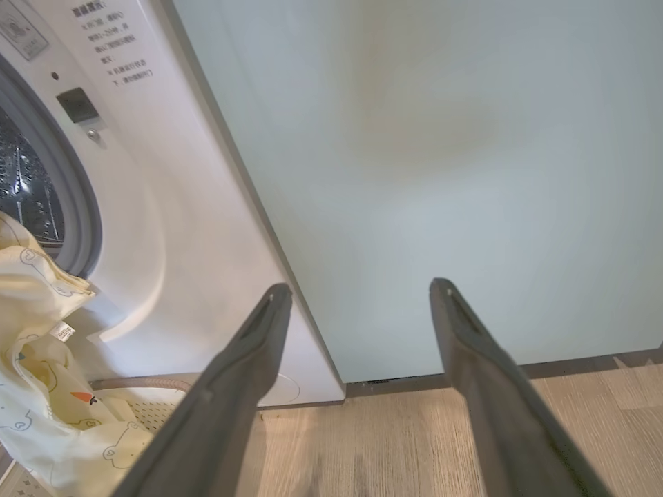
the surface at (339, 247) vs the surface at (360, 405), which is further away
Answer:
the surface at (360, 405)
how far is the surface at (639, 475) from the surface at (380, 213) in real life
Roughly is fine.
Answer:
46 cm
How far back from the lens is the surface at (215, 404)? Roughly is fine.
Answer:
7 cm
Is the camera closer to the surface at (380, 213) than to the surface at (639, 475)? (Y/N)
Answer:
Y
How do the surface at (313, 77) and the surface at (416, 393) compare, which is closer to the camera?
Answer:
the surface at (313, 77)
